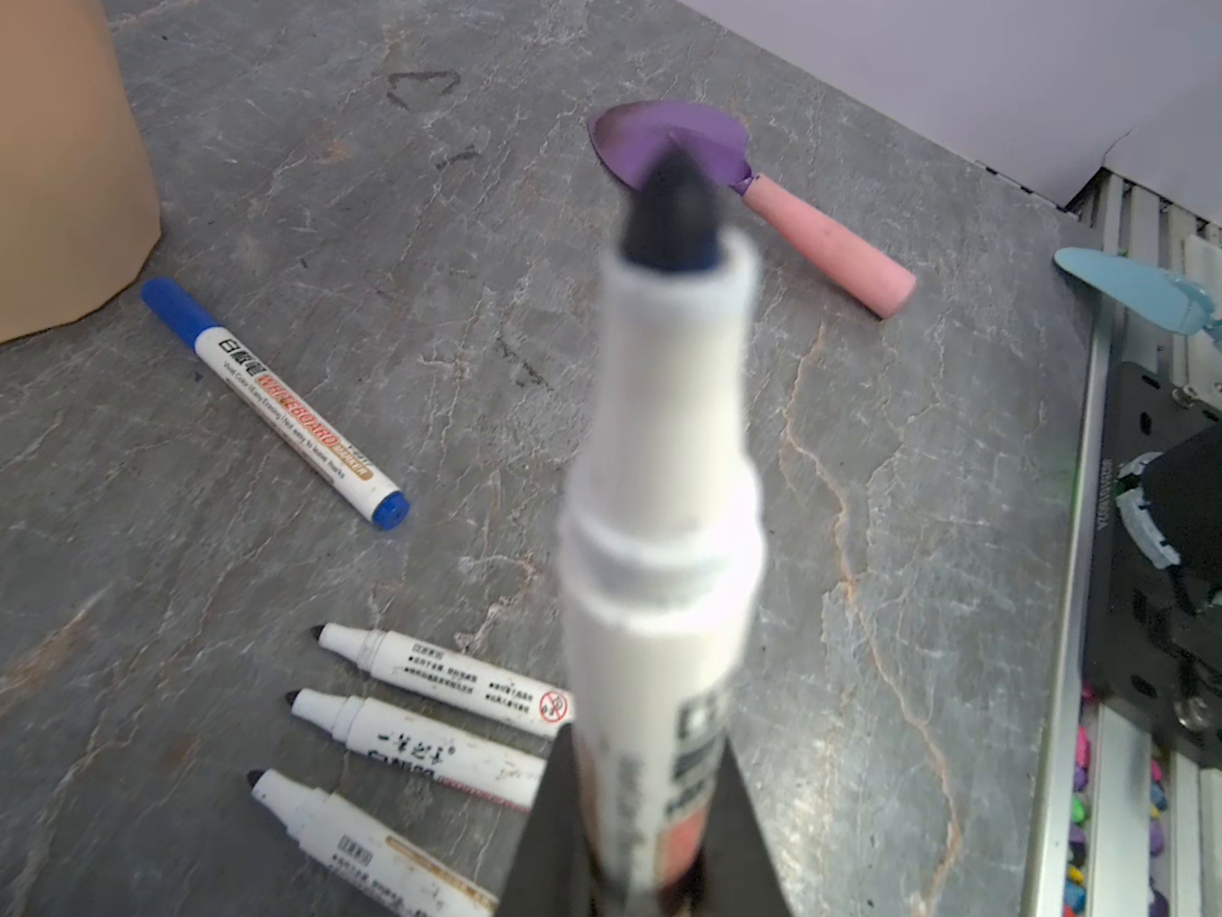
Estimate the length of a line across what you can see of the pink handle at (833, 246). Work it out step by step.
Actual size ≈ 9.9 cm
Endpoints: (752, 182), (904, 302)
Size in pixels = √((904 - 752)² + (302 - 182)²) = 194 px
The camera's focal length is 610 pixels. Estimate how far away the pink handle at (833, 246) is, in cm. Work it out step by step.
Distance from the camera = focal length · actual size / size in pixels = 610 · 9.9 / 194 = 31.1 cm
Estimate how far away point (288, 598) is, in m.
0.200
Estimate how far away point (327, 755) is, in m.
0.180
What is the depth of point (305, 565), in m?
0.207
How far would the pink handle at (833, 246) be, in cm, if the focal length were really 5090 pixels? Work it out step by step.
Distance from the camera = focal length · actual size / size in pixels = 5090 · 9.9 / 194 = 259.7 cm
